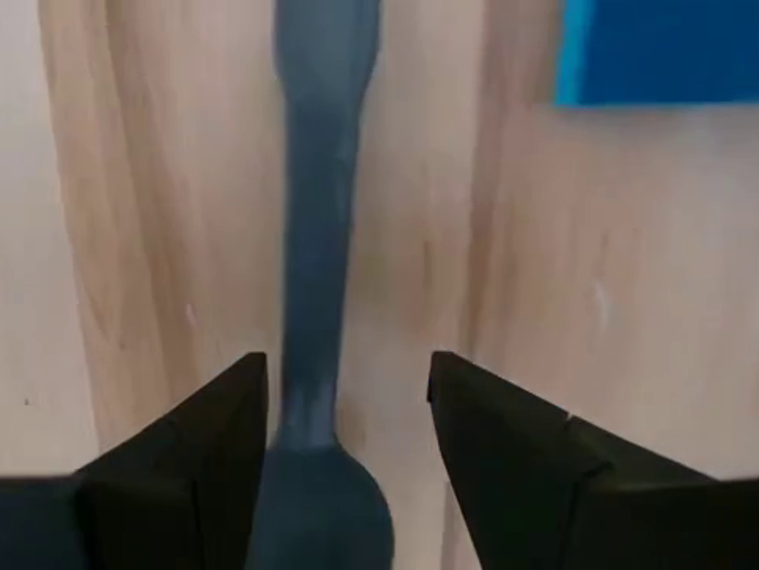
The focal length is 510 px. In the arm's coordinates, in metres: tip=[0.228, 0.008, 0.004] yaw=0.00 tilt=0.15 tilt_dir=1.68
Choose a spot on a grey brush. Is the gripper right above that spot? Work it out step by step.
Grey brush: at (323, 271)
Where the gripper would land: (348, 353)
Gap right in the picture ≈ -0.006 m
Gap up in the picture ≈ 0.021 m
Picture right, in the arm's axes = (cos(yaw), sin(yaw)) = (cos(0.00), sin(0.00)) = (1.000, 0.000)
Picture up, in the arm's axes = (-sin(yaw), cos(yaw)) = (0.000, 1.000)
Move = gap right * picture right + gap up * picture up = -0.006 * (1.000, 0.000) + 0.021 * (0.000, 1.000) = (-0.006, 0.021) m
New position = tip + move = (0.228, 0.008) + (-0.006, 0.021) = (0.222, 0.029) m
Length of the move = sqrt((-0.006)^2 + 0.021^2) = 0.022 m
Lined up (within 0.02 m)? 0.022 >= 0.02, so no
